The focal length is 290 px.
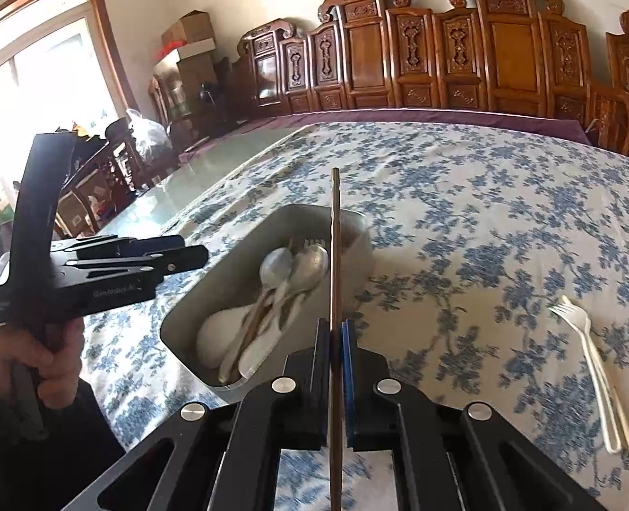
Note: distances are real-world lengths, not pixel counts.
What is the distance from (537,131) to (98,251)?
1.15 metres

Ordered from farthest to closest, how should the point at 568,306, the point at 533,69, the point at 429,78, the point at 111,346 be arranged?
the point at 429,78, the point at 533,69, the point at 111,346, the point at 568,306

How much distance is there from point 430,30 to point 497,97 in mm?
424

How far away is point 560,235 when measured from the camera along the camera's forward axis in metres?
0.25

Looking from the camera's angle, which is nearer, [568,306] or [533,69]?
[568,306]

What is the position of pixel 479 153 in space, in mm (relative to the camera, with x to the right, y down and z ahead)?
(294, -186, 439)

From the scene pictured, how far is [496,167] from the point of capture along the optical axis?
38.8 cm

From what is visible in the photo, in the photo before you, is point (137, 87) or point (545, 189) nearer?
point (545, 189)

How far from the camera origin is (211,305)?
284 mm

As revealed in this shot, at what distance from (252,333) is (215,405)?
0.08 m

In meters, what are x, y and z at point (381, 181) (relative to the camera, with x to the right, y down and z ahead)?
(0.103, -0.116, 0.434)

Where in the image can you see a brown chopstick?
[336,231]

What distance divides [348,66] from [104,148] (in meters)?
1.24

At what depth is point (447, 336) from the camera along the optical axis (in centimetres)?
21.4

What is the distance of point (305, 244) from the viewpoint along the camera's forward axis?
34.5 centimetres

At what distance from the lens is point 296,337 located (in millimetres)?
208

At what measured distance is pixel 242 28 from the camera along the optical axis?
1.50 metres

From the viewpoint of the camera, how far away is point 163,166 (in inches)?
64.51
